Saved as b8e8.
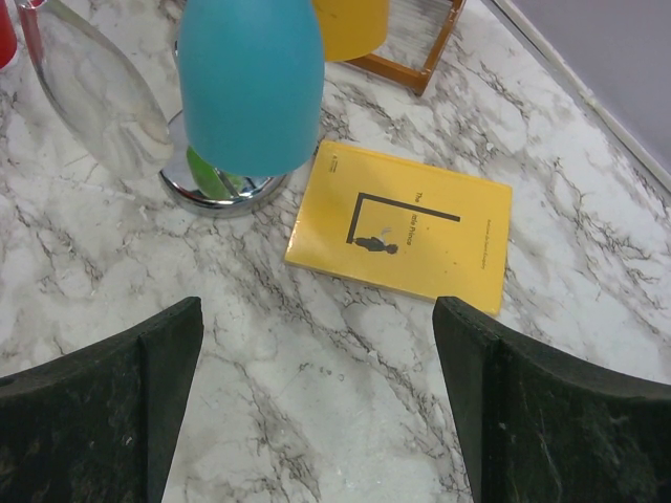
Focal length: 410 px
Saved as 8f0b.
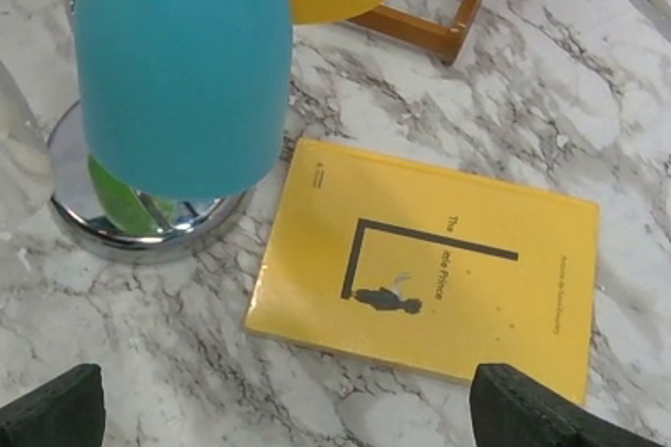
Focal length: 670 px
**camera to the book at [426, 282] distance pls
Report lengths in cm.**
43.5 centimeters

